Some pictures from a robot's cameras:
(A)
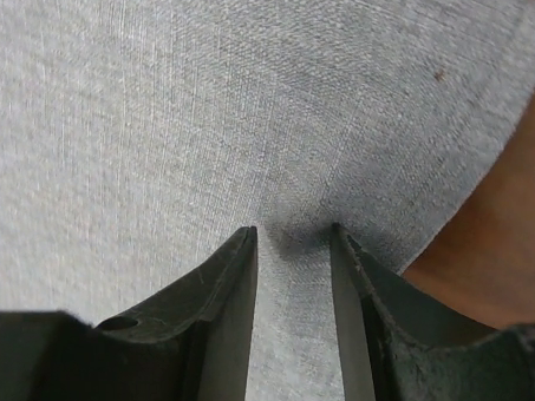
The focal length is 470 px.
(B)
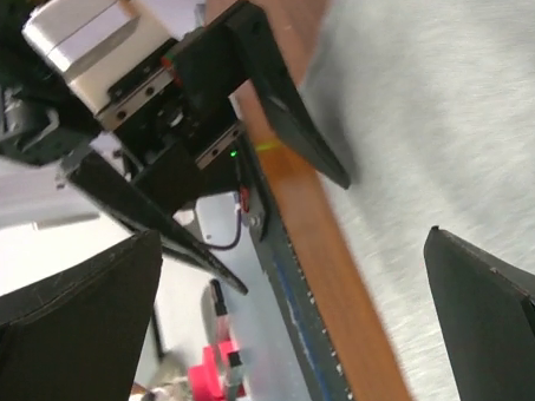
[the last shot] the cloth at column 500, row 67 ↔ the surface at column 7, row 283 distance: 2287 millimetres.
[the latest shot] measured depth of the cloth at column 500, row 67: 172 millimetres.
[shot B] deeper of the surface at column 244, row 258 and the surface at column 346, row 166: The surface at column 244, row 258.
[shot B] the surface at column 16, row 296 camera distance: 93 millimetres.
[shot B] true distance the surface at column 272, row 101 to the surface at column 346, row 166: 78 millimetres.
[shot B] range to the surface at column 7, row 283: 2072 millimetres.
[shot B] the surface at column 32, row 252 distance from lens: 2109 millimetres.
